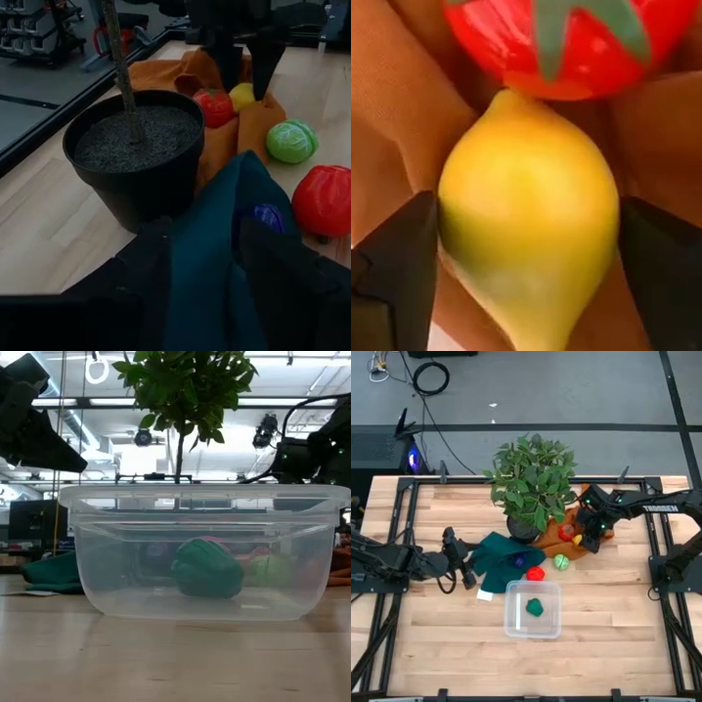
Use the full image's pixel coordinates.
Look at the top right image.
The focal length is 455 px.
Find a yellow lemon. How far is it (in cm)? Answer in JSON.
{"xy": [528, 212], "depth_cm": 8.8}
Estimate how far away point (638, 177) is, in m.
0.119
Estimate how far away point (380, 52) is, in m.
0.111
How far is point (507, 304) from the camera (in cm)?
9.3
